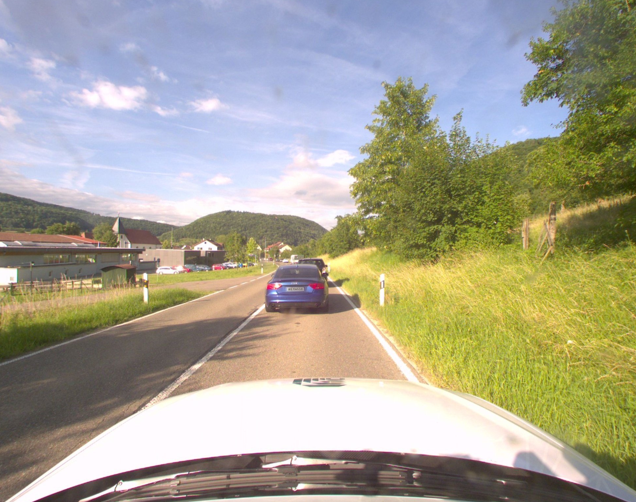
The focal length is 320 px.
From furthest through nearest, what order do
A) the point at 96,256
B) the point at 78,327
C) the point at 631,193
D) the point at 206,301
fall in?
the point at 96,256, the point at 206,301, the point at 631,193, the point at 78,327

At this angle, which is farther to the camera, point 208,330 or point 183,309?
point 183,309

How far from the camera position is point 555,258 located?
806 cm

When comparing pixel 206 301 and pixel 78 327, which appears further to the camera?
pixel 206 301

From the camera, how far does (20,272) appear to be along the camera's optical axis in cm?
4192

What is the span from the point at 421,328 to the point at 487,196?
12.4 meters

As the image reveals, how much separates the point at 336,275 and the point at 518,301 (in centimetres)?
2070

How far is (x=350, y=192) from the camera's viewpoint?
26.3 metres

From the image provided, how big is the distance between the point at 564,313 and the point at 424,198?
12.8 m

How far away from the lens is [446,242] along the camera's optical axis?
54.9 ft

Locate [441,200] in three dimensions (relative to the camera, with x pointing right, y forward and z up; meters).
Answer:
(6.02, 15.57, 2.39)

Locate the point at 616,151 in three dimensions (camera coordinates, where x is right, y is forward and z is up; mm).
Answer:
(5285, 5725, 1730)

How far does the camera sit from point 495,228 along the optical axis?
48.0ft

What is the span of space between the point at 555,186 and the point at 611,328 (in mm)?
3415

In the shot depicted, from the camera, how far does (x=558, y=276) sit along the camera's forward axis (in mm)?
6996

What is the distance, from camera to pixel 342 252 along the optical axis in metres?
57.0

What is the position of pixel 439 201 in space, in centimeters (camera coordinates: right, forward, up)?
(603, 1592, 243)

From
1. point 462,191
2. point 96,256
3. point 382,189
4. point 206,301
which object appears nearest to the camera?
point 206,301

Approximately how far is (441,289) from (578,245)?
357cm

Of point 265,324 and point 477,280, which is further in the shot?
point 477,280

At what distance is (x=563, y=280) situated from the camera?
6.73m

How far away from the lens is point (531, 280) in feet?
23.2

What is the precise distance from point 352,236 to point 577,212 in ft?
139
